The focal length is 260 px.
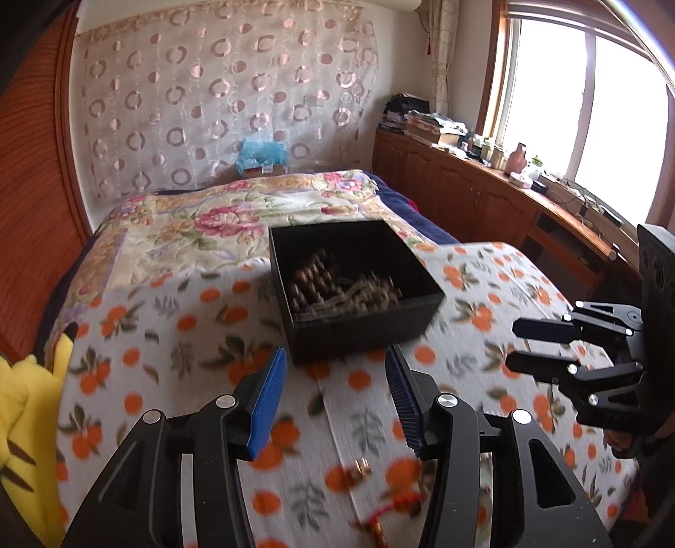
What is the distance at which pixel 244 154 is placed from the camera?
1.660m

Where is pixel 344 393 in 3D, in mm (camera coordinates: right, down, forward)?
(6, 83, 190)

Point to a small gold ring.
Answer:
(362, 467)

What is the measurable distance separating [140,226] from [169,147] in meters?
0.983

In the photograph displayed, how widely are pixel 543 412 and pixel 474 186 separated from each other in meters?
1.436

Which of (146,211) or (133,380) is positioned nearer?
(133,380)

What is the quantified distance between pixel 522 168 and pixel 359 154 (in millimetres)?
1345

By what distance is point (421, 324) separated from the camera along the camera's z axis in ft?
0.712

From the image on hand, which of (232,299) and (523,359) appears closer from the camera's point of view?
(523,359)

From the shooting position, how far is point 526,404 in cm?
18.4

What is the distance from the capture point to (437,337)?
0.786 ft

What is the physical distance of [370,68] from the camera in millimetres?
1504

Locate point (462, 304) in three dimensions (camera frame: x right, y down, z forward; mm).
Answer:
(146, 20, 278)

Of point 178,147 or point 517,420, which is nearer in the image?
point 517,420

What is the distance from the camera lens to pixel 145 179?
140.4 centimetres

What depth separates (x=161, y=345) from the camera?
194mm

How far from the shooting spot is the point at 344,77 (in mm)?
1499
